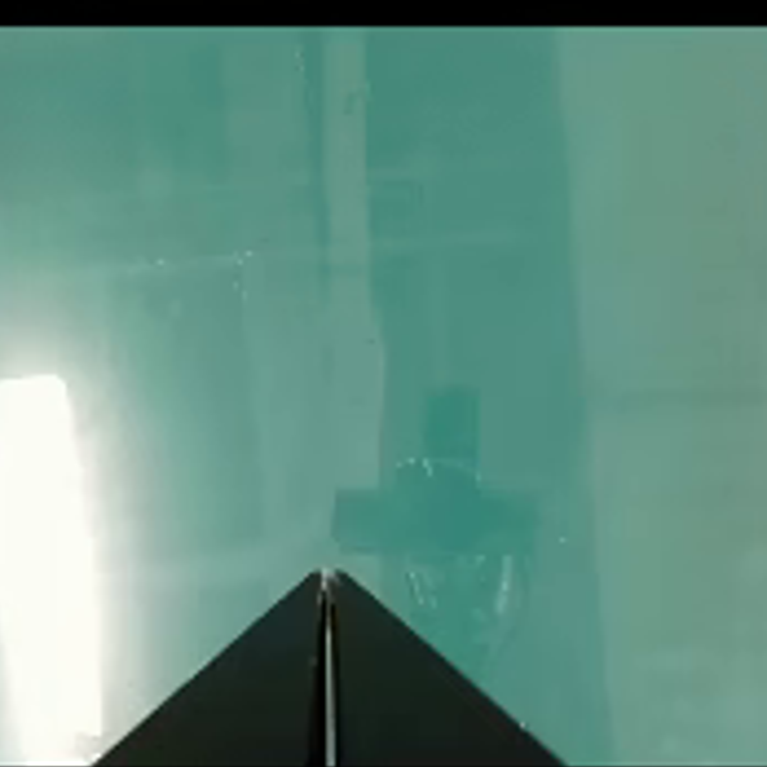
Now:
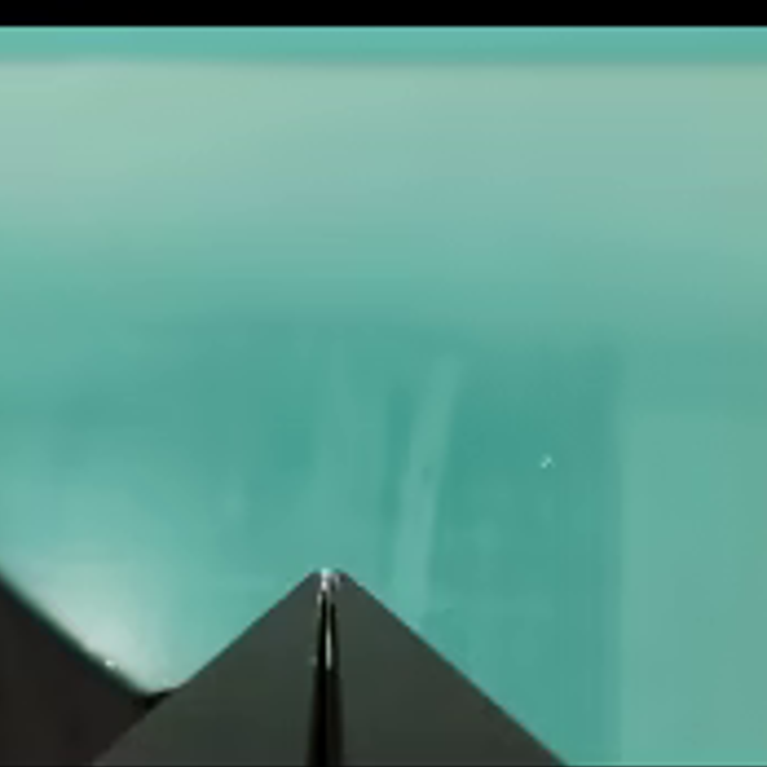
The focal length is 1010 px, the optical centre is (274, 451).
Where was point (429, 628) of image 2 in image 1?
[232, 293]
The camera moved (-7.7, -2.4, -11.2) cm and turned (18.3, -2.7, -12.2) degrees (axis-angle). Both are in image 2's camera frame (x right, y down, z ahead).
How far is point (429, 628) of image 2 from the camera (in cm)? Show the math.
In image 1: (232, 293)
Lens distortion: small
Without the rotation = (232, 293) rotated by (-18.3, 2.7, 12.2) degrees = (279, 616)
Shift in x = 279 - 429 = -150 px
Pixels from centre = 279 - 274 = 5 px
Depth = (focal length * move right - pixels from centre * move ahead) / shift = (1010 * (-7.7) - 5 * (-11.2)) / (-150) = (-7777 - (-56)) / (-150) = -7721 / (-150) = 51.5 cm
